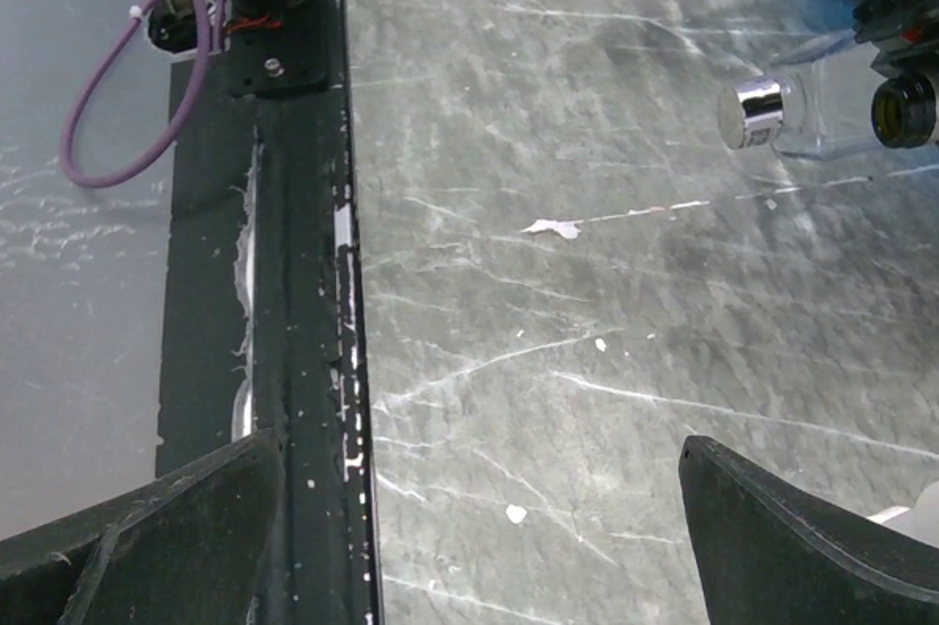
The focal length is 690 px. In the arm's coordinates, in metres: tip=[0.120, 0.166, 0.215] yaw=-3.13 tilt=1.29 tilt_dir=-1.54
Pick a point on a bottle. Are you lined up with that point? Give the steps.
Bottle: at (799, 109)
Where the gripper would land if lowered straight down: (528, 574)
Offset right in the picture: about 0.144 m
Offset up in the picture: about 0.214 m
Picture right, in the arm's axes = (cos(yaw), sin(yaw)) = (cos(-3.13), sin(-3.13)) = (-1.000, -0.012)
Picture up, in the arm's axes = (-sin(yaw), cos(yaw)) = (0.012, -1.000)
Move = offset right * picture right + offset up * picture up = 0.144 * (-1.000, -0.012) + 0.214 * (0.012, -1.000) = (-0.141, -0.216) m
Goal = tip + move = (0.120, 0.166) + (-0.141, -0.216) = (-0.021, -0.050) m
Length of the move = sqrt((-0.141)^2 + (-0.216)^2) = 0.258 m
Lined up (within 0.02 m)? 0.258 >= 0.02, so no
